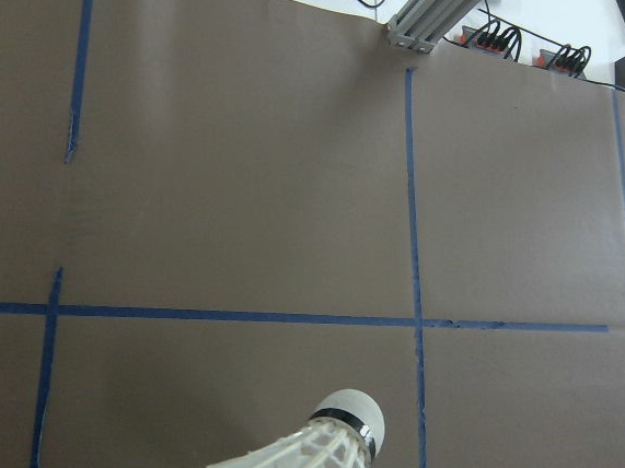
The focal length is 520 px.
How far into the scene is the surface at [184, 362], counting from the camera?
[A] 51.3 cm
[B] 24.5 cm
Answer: A
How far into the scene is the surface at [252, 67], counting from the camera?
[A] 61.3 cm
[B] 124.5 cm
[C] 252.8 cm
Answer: A
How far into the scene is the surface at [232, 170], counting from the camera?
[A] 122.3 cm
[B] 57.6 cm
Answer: B
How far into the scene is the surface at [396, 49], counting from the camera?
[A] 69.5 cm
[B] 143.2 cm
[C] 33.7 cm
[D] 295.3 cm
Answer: A
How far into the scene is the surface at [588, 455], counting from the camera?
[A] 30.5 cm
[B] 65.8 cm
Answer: B
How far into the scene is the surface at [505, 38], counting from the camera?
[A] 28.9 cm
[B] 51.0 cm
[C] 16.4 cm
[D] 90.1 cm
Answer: D
